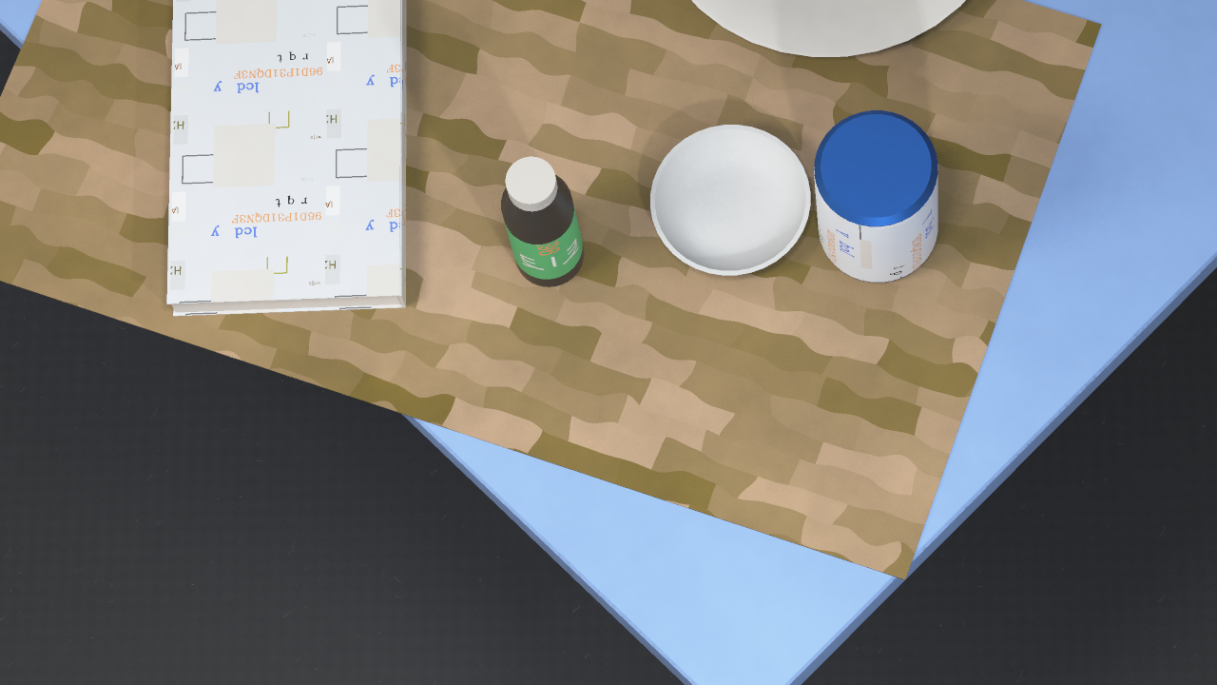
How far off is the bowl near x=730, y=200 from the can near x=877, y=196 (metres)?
Approx. 0.15 m
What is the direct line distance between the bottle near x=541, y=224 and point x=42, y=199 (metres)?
Approx. 0.35 m
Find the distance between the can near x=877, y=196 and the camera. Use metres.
Approx. 2.50 m
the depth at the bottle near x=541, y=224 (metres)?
Approx. 2.52 m
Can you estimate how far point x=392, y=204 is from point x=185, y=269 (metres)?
Approx. 0.13 m
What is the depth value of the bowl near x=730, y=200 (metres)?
Approx. 2.62 m
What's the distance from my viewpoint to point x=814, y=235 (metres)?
Approx. 2.62 m
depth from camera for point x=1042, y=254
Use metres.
Approx. 2.60 m
